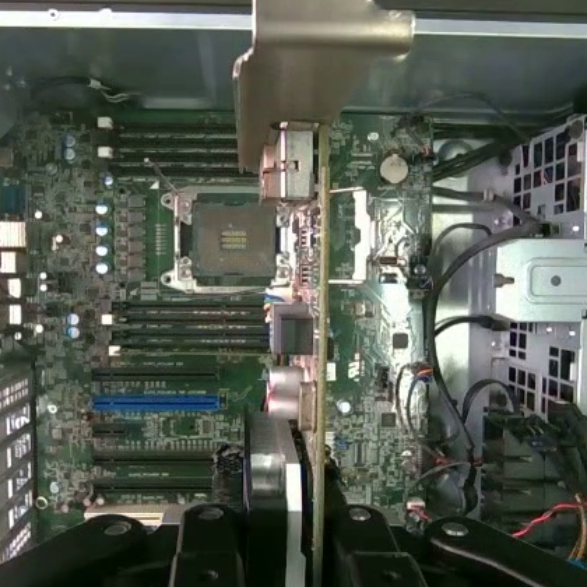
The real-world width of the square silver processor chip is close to two inches.
